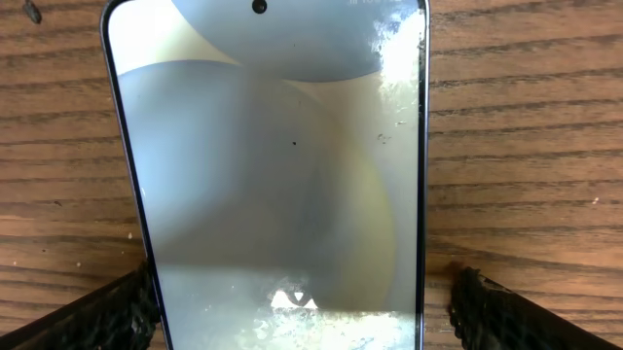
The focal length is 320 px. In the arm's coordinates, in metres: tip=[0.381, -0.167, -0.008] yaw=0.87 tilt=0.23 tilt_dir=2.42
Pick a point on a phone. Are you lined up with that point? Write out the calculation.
Phone: pixel (273, 155)
Going straight down, the gripper lands at: (309, 287)
Offset right in the image ≈ -0.011 m
Offset up in the image ≈ 0.041 m
Image right, in the arm's axes = (cos(yaw), sin(yaw)) = (cos(0.87), sin(0.87)) = (0.645, 0.764)
Image up, in the arm's axes = (-sin(yaw), cos(yaw)) = (-0.764, 0.645)
Move = offset right · image right + offset up · image up = -0.011 · (0.645, 0.764) + 0.041 · (-0.764, 0.645) = (-0.038, 0.018) m
New position = tip + move = (0.381, -0.167) + (-0.038, 0.018) = (0.343, -0.149) m
Length of the move = √((-0.038)² + 0.018²) = 0.042 m
Lined up (within 0.02 m)? 0.042 ≥ 0.02, so no
